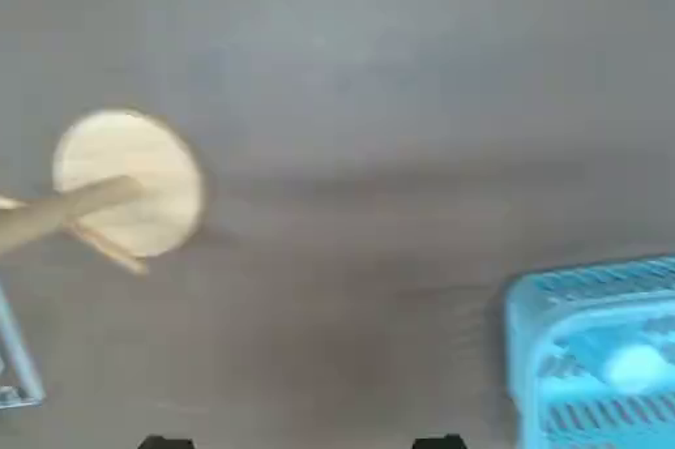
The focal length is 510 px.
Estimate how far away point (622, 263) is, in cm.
52.3
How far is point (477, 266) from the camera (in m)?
0.53
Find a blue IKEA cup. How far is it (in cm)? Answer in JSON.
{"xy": [627, 366], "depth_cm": 46.8}
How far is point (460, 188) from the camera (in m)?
0.50
